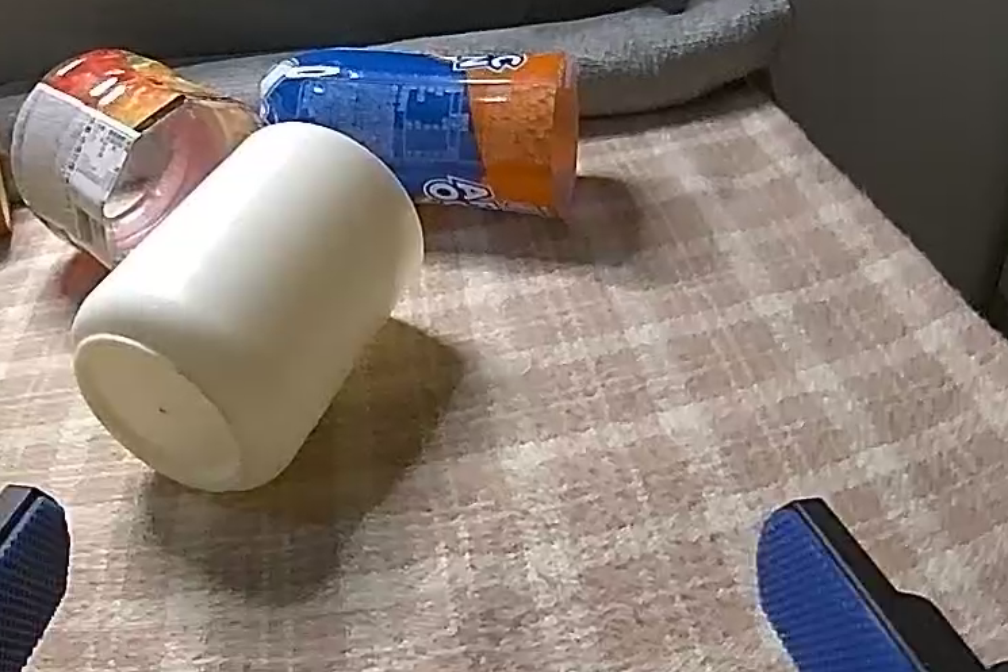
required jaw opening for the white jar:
7 cm
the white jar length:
11 cm
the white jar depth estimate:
20 cm
